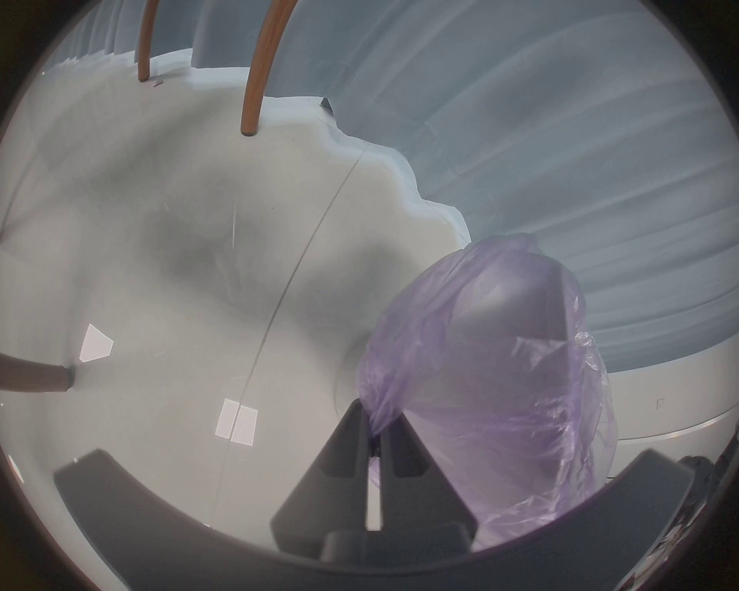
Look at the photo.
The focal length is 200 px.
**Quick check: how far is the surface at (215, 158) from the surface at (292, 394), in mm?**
333 mm

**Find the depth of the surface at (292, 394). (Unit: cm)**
21.3 cm

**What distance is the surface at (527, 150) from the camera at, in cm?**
25.0 cm

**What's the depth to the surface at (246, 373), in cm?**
18.9 cm

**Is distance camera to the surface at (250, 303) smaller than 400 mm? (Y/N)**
Y

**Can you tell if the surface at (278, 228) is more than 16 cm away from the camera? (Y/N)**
Y

